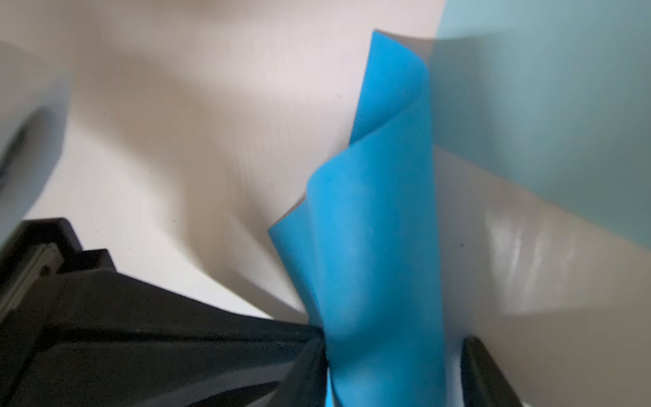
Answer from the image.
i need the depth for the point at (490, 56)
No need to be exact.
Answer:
6cm
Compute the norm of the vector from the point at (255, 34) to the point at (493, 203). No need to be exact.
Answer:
8cm
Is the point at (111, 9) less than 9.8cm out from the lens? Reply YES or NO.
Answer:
NO
